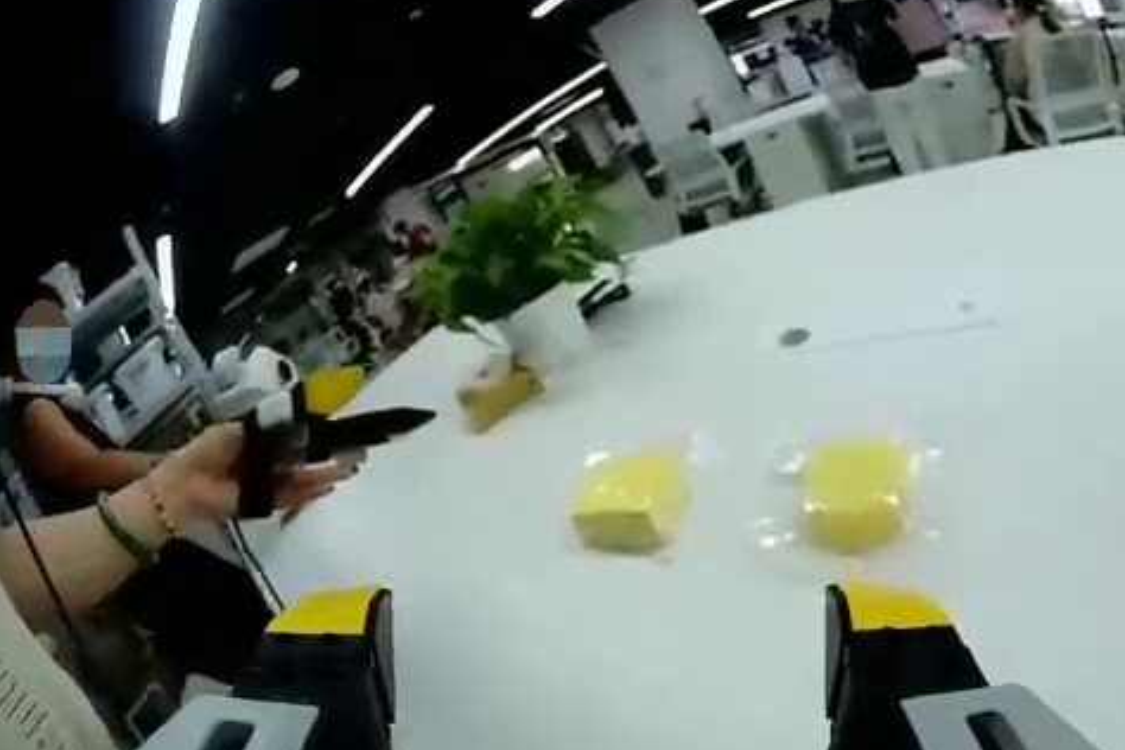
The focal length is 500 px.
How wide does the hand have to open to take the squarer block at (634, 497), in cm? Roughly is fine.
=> 10 centimetres
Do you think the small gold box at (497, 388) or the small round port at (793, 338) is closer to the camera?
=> the small round port
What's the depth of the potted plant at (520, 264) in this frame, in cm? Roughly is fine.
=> 78 centimetres
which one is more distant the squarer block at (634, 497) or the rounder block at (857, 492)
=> the squarer block
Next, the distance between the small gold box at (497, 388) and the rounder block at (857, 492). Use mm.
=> 608 millimetres
